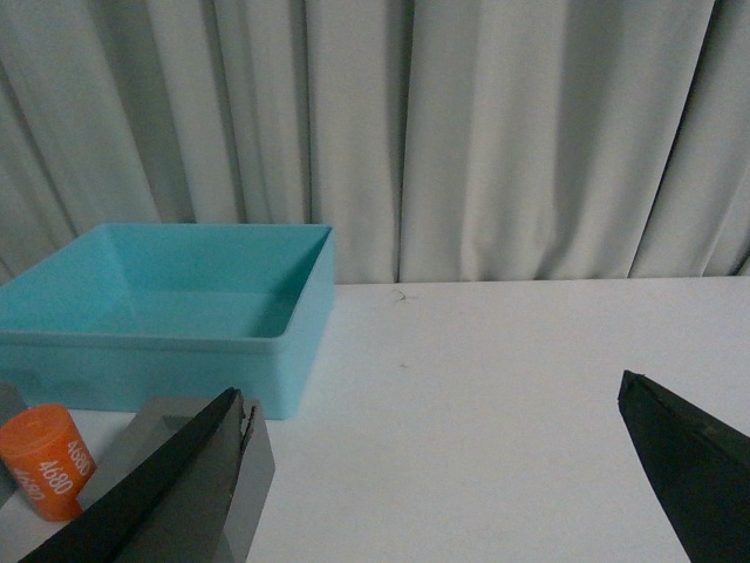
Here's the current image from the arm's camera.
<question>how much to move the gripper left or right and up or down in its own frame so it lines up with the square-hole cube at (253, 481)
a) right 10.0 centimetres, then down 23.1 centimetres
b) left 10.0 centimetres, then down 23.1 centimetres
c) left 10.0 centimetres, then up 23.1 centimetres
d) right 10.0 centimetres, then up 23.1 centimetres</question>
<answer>b)</answer>
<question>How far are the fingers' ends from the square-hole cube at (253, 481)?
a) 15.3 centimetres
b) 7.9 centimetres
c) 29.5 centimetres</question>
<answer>c)</answer>
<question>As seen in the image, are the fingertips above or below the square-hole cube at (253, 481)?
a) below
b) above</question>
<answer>b)</answer>
